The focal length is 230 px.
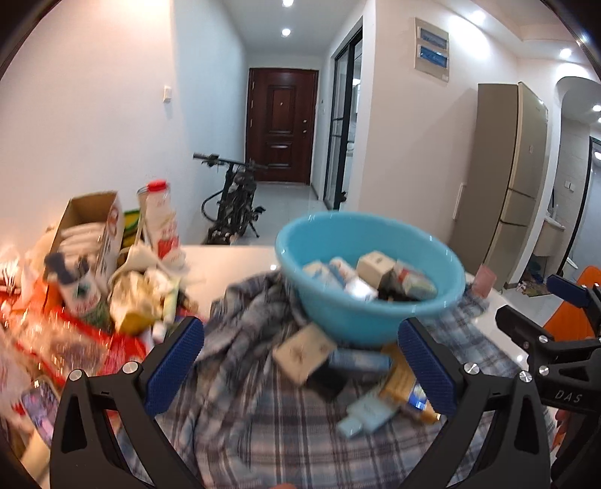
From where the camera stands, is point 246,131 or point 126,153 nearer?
point 126,153

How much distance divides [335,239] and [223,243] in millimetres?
1041

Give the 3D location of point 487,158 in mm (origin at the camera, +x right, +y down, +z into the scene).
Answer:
(1423, -698, 1204)

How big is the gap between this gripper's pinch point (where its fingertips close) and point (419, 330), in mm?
68

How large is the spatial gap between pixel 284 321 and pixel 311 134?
393.6 cm

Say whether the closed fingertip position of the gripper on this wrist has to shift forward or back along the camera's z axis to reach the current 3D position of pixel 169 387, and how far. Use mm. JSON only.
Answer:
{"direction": "back", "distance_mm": 64}

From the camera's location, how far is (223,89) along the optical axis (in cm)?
194.2

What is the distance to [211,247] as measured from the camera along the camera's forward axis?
54.7 cm

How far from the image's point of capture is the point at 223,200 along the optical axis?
134.1cm

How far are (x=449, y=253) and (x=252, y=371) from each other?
0.361 metres

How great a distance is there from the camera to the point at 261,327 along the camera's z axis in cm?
29.6

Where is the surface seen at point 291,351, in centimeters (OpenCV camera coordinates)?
(-1.0, 12.5, 27.0)

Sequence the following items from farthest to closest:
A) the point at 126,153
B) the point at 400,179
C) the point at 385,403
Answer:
the point at 400,179 > the point at 126,153 > the point at 385,403

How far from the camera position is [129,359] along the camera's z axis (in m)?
0.221

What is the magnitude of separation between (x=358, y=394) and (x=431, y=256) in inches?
10.94

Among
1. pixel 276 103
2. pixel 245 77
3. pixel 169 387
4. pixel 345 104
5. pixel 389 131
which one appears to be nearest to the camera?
pixel 169 387

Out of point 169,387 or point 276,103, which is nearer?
point 169,387

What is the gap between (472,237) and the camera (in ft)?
4.831

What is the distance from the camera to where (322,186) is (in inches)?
130.67

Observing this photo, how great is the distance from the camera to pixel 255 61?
9.419 ft

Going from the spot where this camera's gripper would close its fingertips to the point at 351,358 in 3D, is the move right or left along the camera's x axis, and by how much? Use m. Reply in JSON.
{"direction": "right", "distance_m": 0.065}

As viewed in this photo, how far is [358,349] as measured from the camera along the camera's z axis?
310 millimetres

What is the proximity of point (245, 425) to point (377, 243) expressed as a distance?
405mm

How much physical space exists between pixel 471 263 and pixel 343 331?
1800mm

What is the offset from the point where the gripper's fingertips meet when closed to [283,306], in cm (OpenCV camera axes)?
(-2.4, 5.0, 22.2)

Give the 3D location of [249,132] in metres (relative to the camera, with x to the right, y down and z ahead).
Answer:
(-0.865, -2.049, 3.550)
